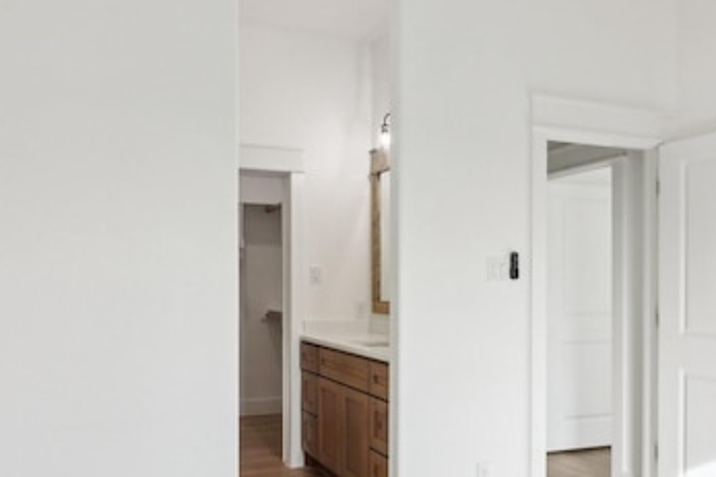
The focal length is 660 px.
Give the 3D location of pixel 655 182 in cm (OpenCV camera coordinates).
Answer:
(163, -30, 373)

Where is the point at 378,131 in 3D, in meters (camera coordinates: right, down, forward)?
(0.14, -0.76, 4.81)

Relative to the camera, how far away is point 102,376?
2.43 meters

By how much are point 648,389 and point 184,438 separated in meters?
2.60

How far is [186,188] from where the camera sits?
8.62ft

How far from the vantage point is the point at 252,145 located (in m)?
4.46

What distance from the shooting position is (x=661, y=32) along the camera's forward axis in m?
3.80

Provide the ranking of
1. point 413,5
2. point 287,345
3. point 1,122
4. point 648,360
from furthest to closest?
point 287,345 > point 648,360 > point 413,5 > point 1,122

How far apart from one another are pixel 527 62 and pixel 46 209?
7.68ft

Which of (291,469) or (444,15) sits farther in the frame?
(291,469)

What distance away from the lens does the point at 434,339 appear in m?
3.05

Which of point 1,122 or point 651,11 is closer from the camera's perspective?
point 1,122

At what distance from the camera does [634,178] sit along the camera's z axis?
394cm

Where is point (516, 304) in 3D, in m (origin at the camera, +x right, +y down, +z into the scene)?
(0.78, 0.33, 3.26)

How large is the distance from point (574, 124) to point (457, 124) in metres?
0.69

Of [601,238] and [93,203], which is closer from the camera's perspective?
[93,203]

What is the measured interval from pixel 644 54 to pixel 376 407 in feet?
7.85

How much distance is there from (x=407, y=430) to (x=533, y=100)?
1.73 meters

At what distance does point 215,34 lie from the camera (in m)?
2.74

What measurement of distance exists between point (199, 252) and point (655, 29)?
2801 millimetres

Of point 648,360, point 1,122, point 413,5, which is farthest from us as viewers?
point 648,360

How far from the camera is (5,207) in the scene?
7.66 ft

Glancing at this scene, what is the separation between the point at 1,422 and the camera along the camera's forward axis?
2.27 m
